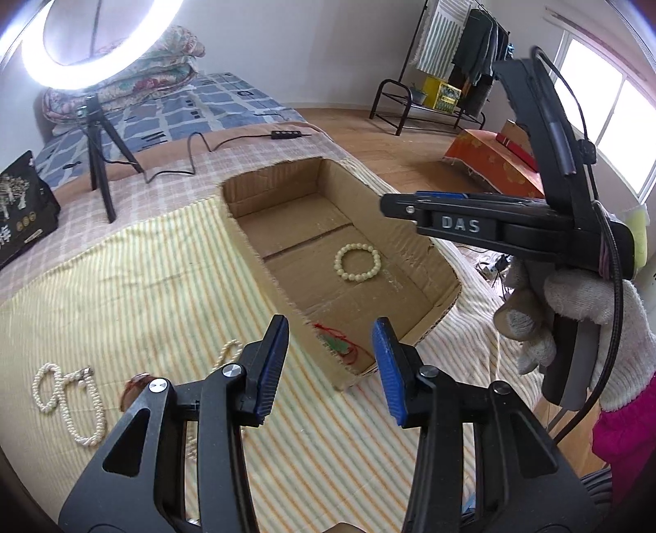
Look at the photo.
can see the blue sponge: No
depth of the striped cloth near (123,287): 21.6 cm
nearest to cam (the surface at (372,224)|the surface at (209,296)): The surface at (209,296)
